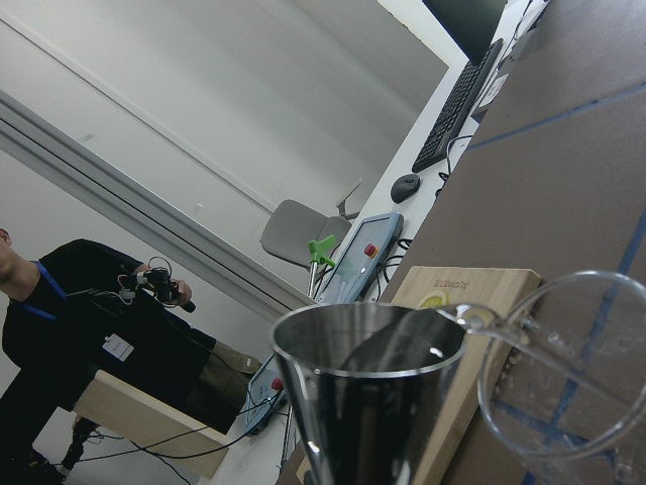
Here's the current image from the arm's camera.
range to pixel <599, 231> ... 0.440 m
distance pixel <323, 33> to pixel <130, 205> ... 2.131 m
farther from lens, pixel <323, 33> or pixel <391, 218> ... Pixel <323, 33>
